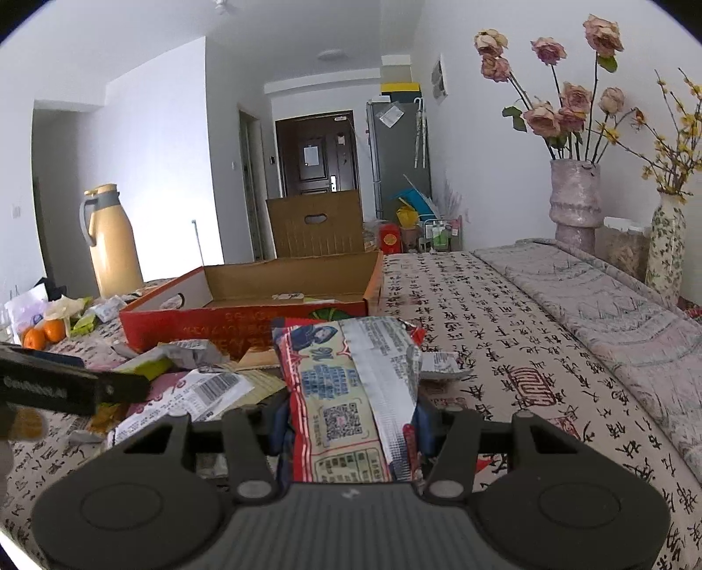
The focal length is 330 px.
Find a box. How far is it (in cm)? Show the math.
Position in the image: (313, 224)
Opposite edges: (271, 229), (362, 220)
Size in pixels = √((362 - 271)² + (229 - 220)²) = 91 px
Physical size ≈ 38.1 cm
Distance from the camera = focal length × physical size / size in pixels = 330 × 38.1 / 91 = 138.2 cm
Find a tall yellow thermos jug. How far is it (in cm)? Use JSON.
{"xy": [108, 234], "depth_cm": 65.2}
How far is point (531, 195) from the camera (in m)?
1.010
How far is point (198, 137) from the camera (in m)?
2.411
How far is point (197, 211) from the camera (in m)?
2.676
